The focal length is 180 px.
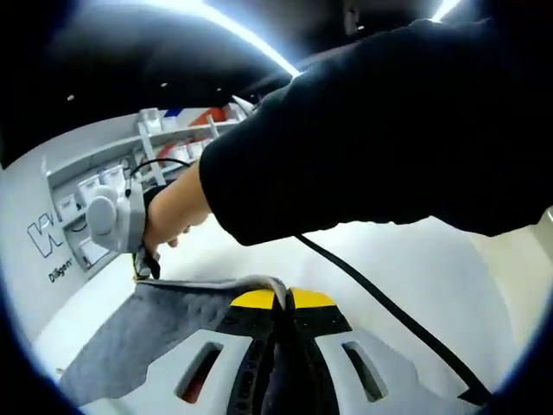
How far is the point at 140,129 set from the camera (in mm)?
1708

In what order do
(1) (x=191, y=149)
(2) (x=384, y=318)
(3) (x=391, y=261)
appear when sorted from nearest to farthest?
(2) (x=384, y=318), (3) (x=391, y=261), (1) (x=191, y=149)

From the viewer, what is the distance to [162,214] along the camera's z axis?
0.510ft

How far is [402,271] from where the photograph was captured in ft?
0.385

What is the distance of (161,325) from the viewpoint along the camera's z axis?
0.147m

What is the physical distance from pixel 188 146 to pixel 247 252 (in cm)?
289.9

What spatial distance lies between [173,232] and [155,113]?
9.456 ft

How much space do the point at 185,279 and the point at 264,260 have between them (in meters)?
0.137

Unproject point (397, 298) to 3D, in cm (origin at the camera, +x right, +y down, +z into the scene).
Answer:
(8.4, 6.5, 9.8)

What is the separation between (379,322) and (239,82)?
464.5 cm

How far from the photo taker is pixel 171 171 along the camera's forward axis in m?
2.770

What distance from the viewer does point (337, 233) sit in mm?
212

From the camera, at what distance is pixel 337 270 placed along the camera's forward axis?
157mm

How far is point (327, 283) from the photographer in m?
0.147

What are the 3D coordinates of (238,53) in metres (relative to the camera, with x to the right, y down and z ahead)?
(-0.727, -2.748, 2.369)

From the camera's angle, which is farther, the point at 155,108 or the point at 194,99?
the point at 194,99

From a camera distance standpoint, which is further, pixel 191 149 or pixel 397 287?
pixel 191 149
